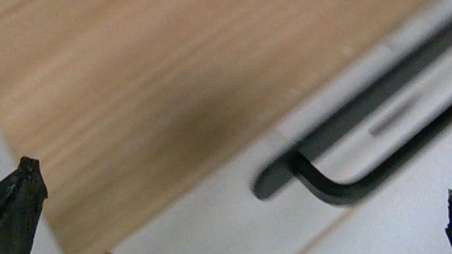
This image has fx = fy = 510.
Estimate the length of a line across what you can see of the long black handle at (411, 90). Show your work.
Real span ≈ 3.4 cm
Edges: (393, 68), (441, 128)
Apparent span = sqrt((441 - 393)^2 + (128 - 68)^2) = 77 px
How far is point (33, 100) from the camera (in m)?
0.221
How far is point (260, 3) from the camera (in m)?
0.228
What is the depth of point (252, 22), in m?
0.222
